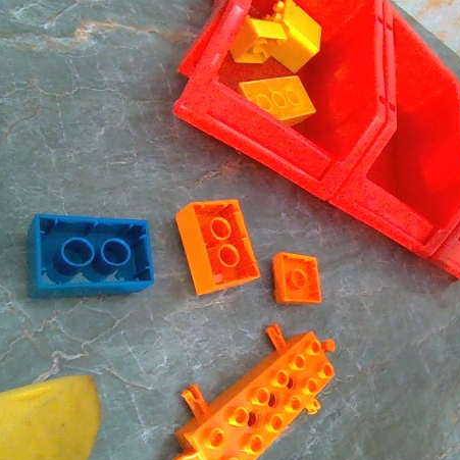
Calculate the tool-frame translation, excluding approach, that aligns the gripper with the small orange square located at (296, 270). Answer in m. Right: 0.002m; down: 0.058m.
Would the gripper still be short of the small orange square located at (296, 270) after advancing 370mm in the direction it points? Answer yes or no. No.
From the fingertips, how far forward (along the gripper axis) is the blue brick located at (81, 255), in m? Approx. 0.087m.
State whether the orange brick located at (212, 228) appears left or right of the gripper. Left.
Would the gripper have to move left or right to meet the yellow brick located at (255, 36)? Left.
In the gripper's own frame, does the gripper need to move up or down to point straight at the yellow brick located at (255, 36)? Up.
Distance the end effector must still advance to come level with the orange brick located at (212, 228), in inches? Approx. 5.6in.
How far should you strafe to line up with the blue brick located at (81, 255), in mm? Left: 94mm.
